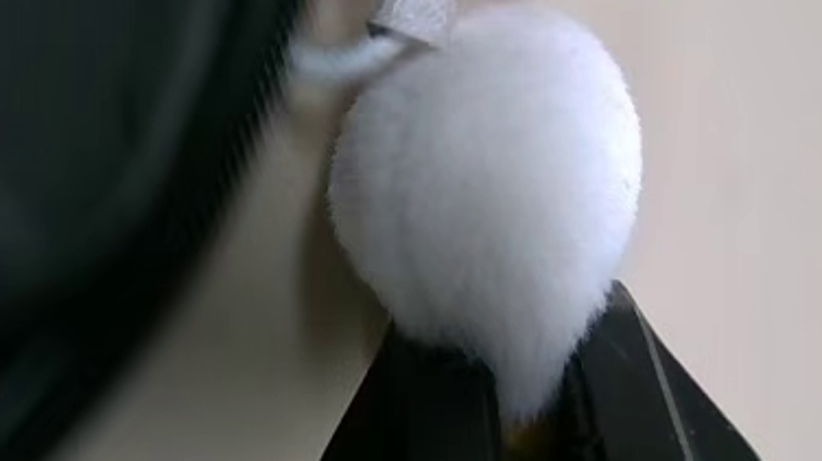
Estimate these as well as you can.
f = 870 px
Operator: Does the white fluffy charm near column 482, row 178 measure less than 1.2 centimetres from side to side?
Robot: no
